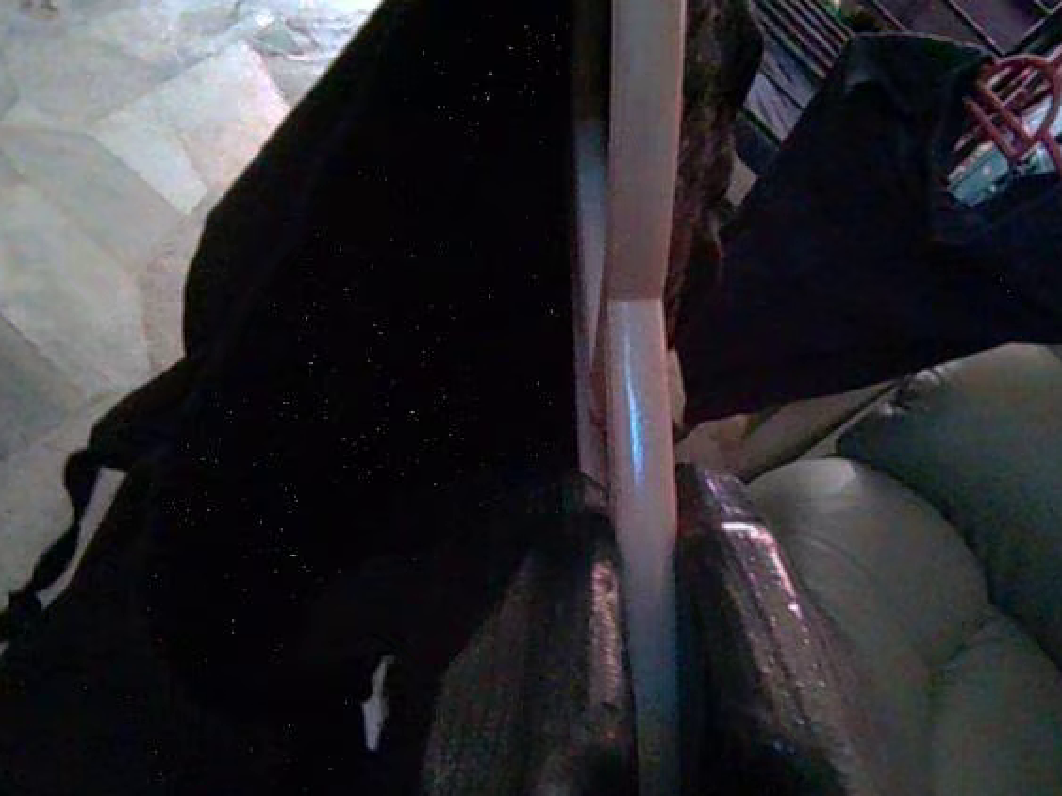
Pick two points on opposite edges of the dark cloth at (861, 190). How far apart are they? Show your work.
Actual size ≈ 25.7 cm
Opposite edges: (835, 68), (901, 372)
Apparent size = √((901 − 835)² + (372 − 68)²) = 311 px
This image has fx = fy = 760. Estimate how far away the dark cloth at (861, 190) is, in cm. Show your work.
Depth = focal length × actual size ÷ apparent size = 760 × 25.7 ÷ 311 = 62.8 cm
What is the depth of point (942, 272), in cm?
53.9
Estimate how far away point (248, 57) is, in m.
1.163
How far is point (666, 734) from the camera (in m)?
0.070
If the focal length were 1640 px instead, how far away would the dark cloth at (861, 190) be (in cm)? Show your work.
Depth = focal length × actual size ÷ apparent size = 1640 × 25.7 ÷ 311 = 135.5 cm
